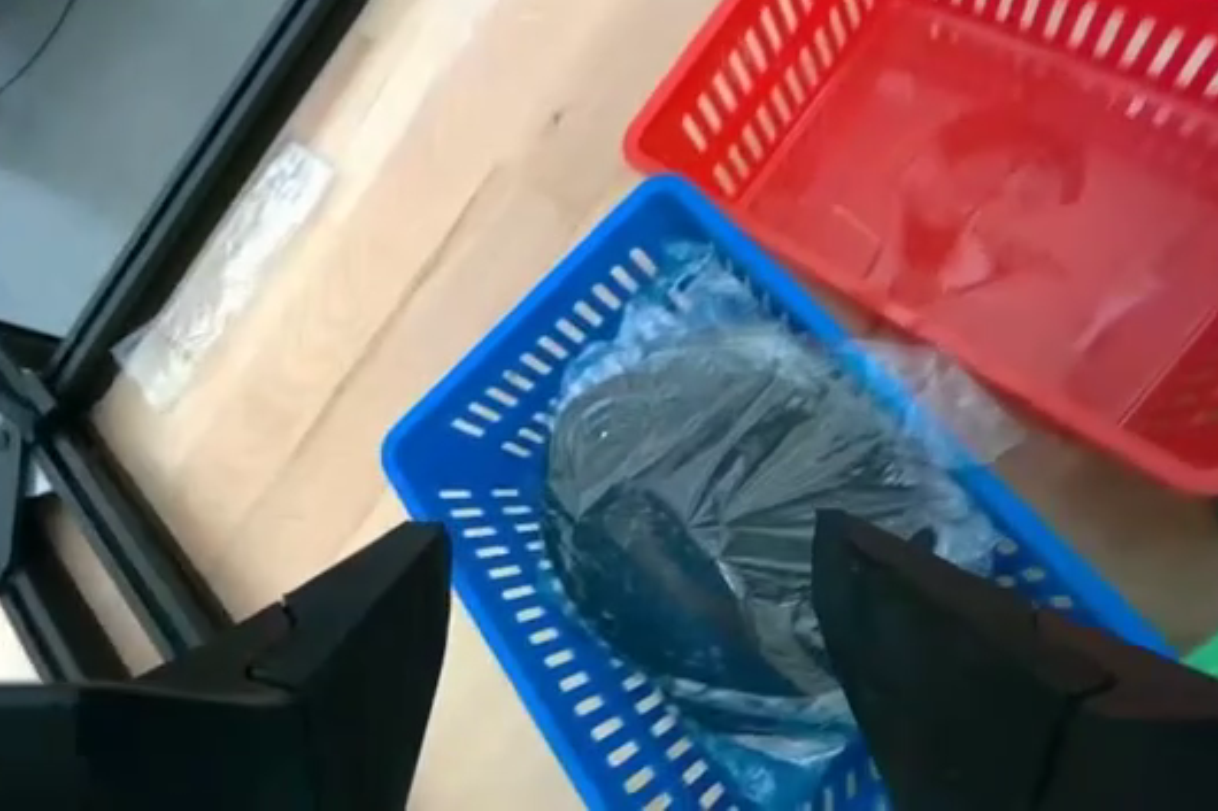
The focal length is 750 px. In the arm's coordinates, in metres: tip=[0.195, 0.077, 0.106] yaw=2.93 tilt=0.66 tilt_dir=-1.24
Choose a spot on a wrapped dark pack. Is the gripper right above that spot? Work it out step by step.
Wrapped dark pack: at (704, 501)
Spot straight below the gripper: (709, 542)
Offset right in the picture ≈ -0.001 m
Offset up in the picture ≈ 0.008 m
Picture right, in the arm's axes = (cos(yaw), sin(yaw)) = (cos(2.93), sin(2.93)) = (-0.978, 0.210)
Picture up, in the arm's axes = (-sin(yaw), cos(yaw)) = (-0.210, -0.978)
Move = offset right · picture right + offset up · picture up = -0.001 · (-0.978, 0.210) + 0.008 · (-0.210, -0.978) = (-0.001, -0.008) m
New position = tip + move = (0.195, 0.077) + (-0.001, -0.008) = (0.194, 0.069) m
Length of the move = √((-0.001)² + (-0.008)²) = 0.008 m
Lined up (within 0.02 m)? 0.008 < 0.02, so yes
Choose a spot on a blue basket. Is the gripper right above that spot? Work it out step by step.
Blue basket: at (486, 446)
Spot straight below the gripper: (709, 542)
Offset right in the picture ≈ -0.064 m
Offset up in the picture ≈ 0.027 m
Picture right, in the arm's axes = (cos(yaw), sin(yaw)) = (cos(2.93), sin(2.93)) = (-0.978, 0.210)
Picture up, in the arm's axes = (-sin(yaw), cos(yaw)) = (-0.210, -0.978)
Move = offset right · picture right + offset up · picture up = -0.064 · (-0.978, 0.210) + 0.027 · (-0.210, -0.978) = (0.057, -0.040) m
New position = tip + move = (0.195, 0.077) + (0.057, -0.040) = (0.252, 0.037) m
Length of the move = √(0.057² + (-0.040)²) = 0.070 m
Lined up (within 0.02 m)? 0.070 ≥ 0.02, so no
